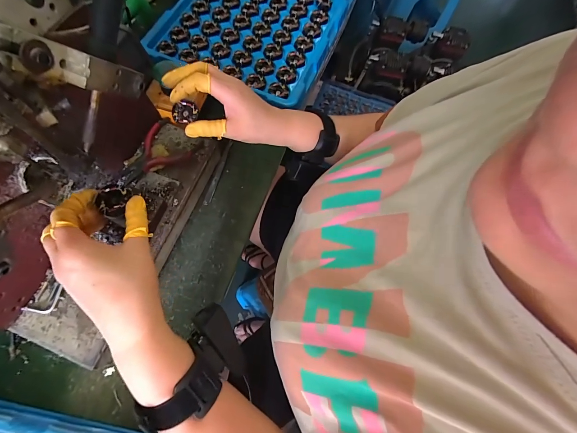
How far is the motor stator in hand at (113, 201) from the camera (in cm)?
27.0
